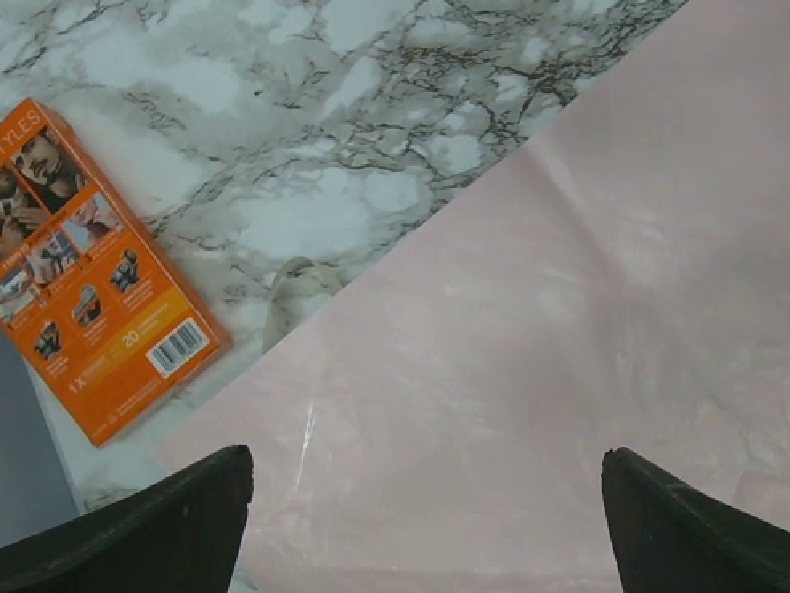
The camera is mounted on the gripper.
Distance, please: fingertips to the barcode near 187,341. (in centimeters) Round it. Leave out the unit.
25
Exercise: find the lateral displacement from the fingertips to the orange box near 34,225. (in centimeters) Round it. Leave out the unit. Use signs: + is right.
-23
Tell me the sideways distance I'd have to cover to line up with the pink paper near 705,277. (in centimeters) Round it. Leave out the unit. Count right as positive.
15
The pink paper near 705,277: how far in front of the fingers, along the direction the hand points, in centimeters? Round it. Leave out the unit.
19
